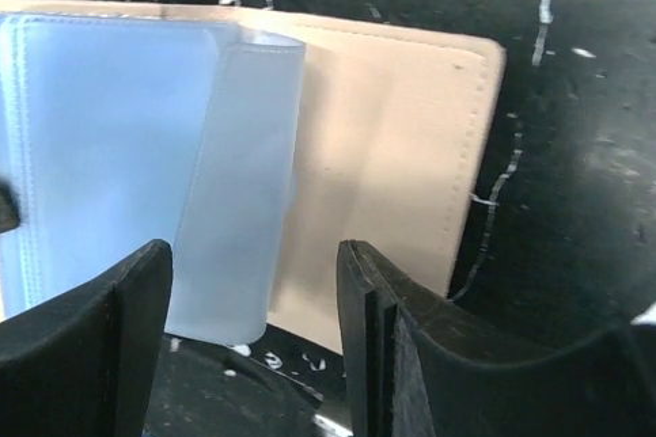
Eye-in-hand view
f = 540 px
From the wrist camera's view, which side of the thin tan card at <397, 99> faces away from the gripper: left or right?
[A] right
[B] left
[A] right
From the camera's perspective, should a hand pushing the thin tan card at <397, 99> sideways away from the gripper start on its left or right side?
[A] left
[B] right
[A] left
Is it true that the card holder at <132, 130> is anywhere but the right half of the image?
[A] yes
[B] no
[A] yes
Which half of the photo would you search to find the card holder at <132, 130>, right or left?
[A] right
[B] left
[B] left
